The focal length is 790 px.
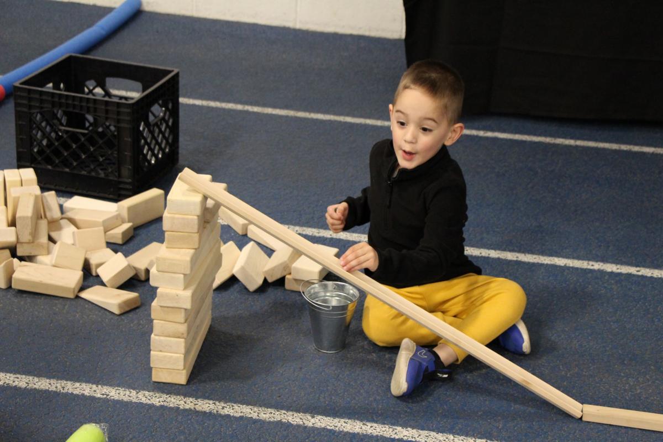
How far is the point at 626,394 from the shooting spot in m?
2.73

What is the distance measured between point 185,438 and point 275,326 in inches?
27.6

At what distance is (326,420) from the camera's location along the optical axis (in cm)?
249

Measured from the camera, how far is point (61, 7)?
6.79m

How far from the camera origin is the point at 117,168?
3771 millimetres

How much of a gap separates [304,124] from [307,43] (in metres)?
1.76

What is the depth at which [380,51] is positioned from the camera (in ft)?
21.2

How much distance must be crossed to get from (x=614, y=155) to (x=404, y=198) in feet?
8.24

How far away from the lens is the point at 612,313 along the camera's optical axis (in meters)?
3.21

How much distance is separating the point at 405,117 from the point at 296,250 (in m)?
0.59

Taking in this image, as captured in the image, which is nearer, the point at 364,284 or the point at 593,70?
the point at 364,284

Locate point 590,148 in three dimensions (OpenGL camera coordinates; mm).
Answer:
(1610, 451, -4895)

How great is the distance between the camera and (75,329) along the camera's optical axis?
9.33 feet

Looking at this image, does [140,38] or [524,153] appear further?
[140,38]

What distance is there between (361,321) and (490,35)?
2.62 meters

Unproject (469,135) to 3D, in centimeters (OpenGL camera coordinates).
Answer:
(87, 54, -495)

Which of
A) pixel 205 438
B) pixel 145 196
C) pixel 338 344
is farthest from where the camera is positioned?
pixel 145 196

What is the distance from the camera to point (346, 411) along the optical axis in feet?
8.32

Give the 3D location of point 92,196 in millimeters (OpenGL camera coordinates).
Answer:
(-1164, 120, -3842)

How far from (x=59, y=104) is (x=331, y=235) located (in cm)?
143

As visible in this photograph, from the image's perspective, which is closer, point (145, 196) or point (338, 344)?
point (338, 344)

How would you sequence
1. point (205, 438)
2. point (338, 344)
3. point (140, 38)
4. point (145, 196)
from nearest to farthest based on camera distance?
point (205, 438)
point (338, 344)
point (145, 196)
point (140, 38)

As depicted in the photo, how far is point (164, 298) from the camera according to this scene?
246 cm
